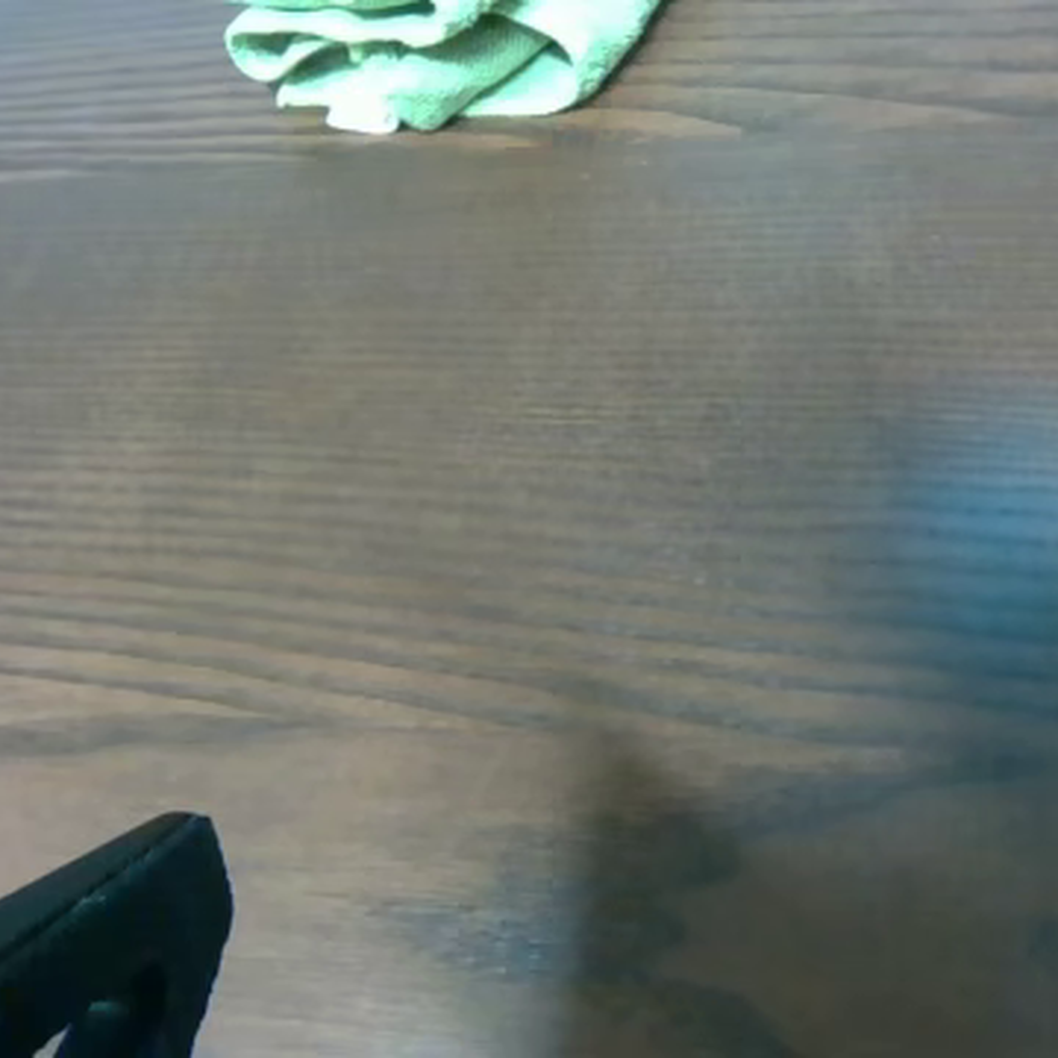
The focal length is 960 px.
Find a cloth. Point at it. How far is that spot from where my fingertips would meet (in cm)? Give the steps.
Where the fingertips would meet: pixel (644, 868), depth ≈ 9.5 cm
Cloth: pixel (401, 63), depth ≈ 28.2 cm
Ahead = object depth - fingertip depth = 28.2 - 9.5 = 18.7 cm
Right of the fingertips ≈ -7.4 cm
Down from the fingertips ≈ -17.3 cm
Distance = √(ahead² + right² + down²) = √(18.7² + (-7.4)² + (-17.3)²) = 26.5 cm
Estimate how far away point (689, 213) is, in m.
0.264
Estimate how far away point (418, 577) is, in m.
0.219
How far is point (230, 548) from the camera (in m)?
0.231
